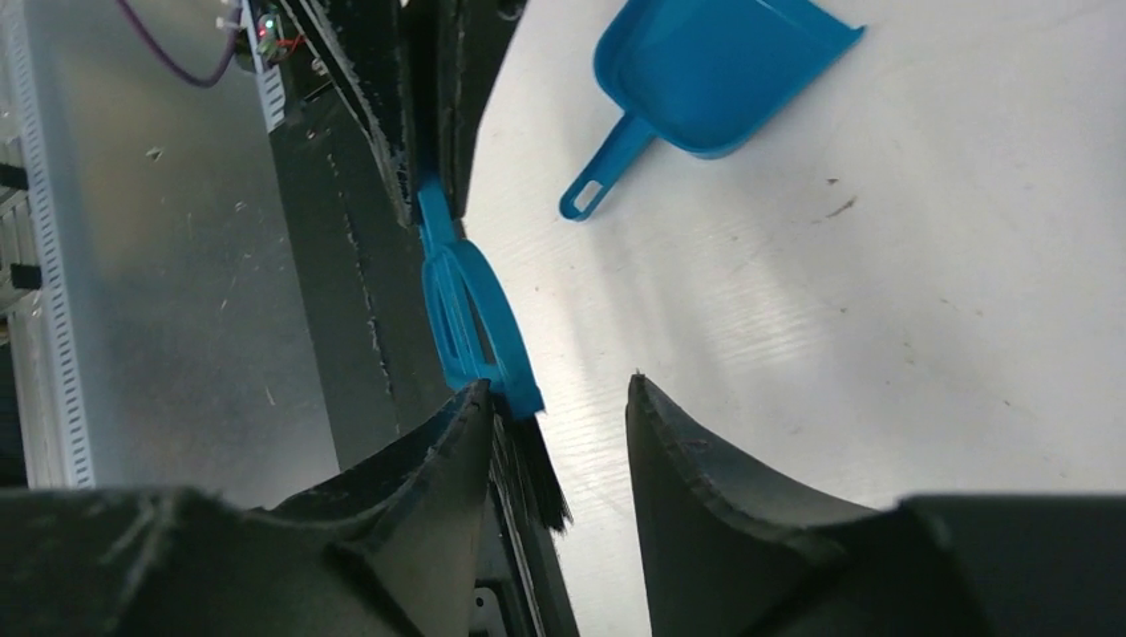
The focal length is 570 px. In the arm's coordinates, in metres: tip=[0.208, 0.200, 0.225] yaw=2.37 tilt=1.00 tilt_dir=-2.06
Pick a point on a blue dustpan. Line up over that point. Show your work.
Blue dustpan: pixel (705, 63)
Where the gripper would land: (696, 368)
Offset right in the picture ≈ 0.010 m
Offset up in the picture ≈ 0.186 m
Picture right, in the arm's axes = (cos(yaw), sin(yaw)) = (cos(2.37), sin(2.37)) = (-0.717, 0.697)
Picture up, in the arm's axes = (-sin(yaw), cos(yaw)) = (-0.697, -0.717)
Move = offset right × picture right + offset up × picture up = 0.010 × (-0.717, 0.697) + 0.186 × (-0.697, -0.717) = (-0.137, -0.126) m
Target = tip + move = (0.208, 0.200) + (-0.137, -0.126) = (0.071, 0.074) m
Length of the move = √((-0.137)² + (-0.126)²) = 0.186 m
Lined up before moving (within 0.02 m)? 0.186 ≥ 0.02, so no
